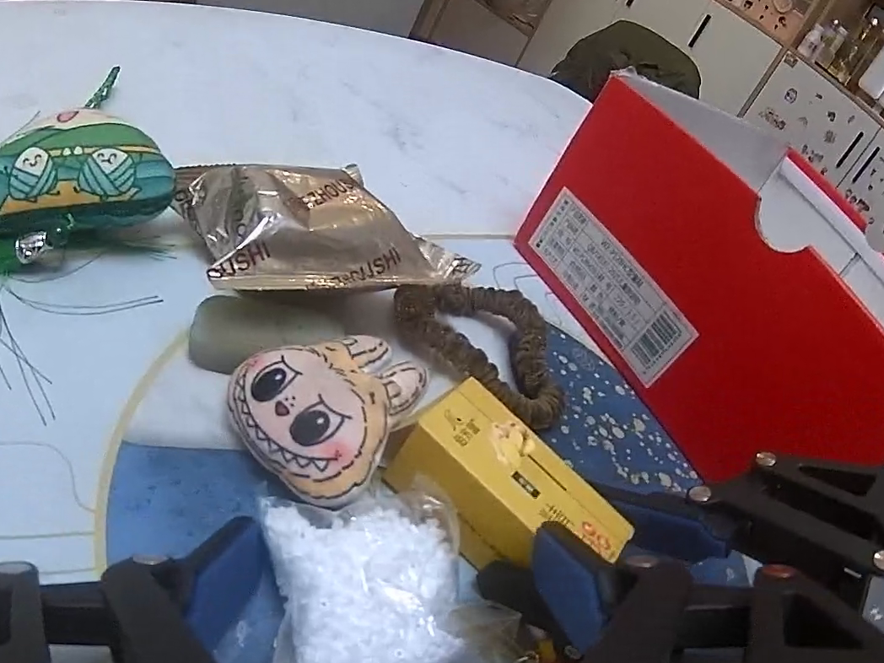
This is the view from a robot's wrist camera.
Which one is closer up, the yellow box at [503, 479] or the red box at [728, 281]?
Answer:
The yellow box.
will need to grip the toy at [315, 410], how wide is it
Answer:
4.9 centimeters.
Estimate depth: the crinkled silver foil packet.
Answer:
19.6 centimeters.
